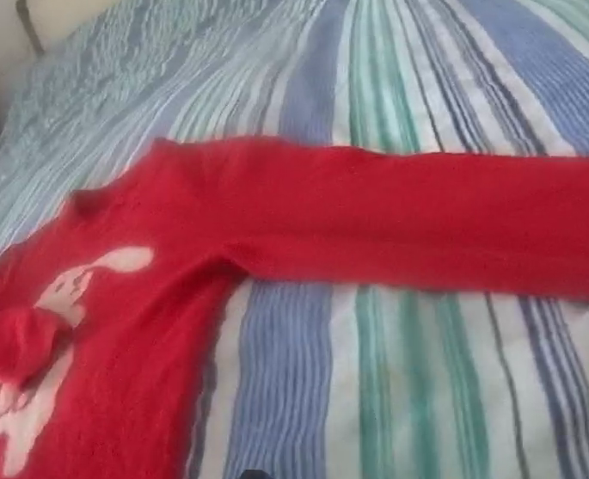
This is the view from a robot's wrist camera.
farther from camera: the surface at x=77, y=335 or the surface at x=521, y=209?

surface at x=77, y=335

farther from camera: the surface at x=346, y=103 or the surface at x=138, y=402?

surface at x=346, y=103

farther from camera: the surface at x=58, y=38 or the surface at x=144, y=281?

surface at x=58, y=38

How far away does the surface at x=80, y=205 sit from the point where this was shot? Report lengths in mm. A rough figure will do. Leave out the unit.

549

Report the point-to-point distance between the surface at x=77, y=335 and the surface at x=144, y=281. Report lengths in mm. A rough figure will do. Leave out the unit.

65

